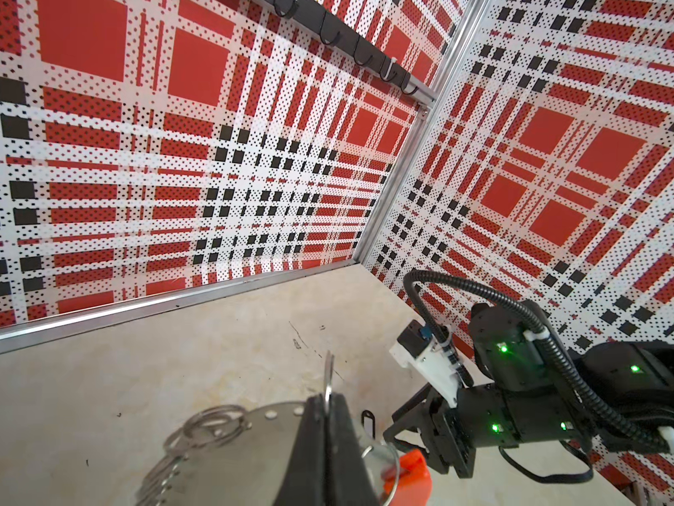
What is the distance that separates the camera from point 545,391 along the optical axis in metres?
0.278

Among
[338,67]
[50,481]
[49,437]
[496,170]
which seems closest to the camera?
[50,481]

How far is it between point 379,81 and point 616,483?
2.975 feet

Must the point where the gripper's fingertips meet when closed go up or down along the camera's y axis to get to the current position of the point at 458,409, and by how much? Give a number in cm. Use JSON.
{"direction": "down", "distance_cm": 11.3}

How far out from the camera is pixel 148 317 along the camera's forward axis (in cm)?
43.8

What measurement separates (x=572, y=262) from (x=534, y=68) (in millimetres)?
386

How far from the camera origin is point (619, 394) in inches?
9.87

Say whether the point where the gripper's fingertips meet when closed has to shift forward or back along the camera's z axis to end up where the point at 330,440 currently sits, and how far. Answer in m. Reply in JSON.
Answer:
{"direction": "back", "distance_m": 0.022}

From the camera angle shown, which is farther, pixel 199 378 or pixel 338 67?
pixel 338 67

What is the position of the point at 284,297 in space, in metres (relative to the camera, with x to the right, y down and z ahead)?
(-0.112, 0.090, 0.607)

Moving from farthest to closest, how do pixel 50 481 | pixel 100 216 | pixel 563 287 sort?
pixel 563 287 > pixel 100 216 > pixel 50 481

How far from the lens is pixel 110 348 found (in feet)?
1.241

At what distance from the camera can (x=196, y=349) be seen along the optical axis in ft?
1.407

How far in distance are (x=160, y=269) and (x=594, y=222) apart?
32.61 inches

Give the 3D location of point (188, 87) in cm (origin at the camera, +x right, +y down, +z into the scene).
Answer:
(-19.6, -20.3, 36.3)

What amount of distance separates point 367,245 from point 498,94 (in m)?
0.481

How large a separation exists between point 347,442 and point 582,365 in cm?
33.6

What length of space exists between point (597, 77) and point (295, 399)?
0.763m

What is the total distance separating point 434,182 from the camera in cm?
76.7

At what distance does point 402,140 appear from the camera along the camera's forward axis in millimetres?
760

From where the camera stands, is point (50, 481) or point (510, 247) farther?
point (510, 247)

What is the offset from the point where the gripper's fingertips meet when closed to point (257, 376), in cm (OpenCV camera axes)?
(-11.8, 12.7, 33.8)

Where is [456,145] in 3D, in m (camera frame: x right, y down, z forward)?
(0.297, -0.251, 0.721)

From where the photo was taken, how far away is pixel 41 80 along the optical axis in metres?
0.273

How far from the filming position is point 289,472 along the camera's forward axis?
63mm

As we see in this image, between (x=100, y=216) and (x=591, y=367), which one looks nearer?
(x=591, y=367)

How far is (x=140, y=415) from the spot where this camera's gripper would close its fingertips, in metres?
0.356
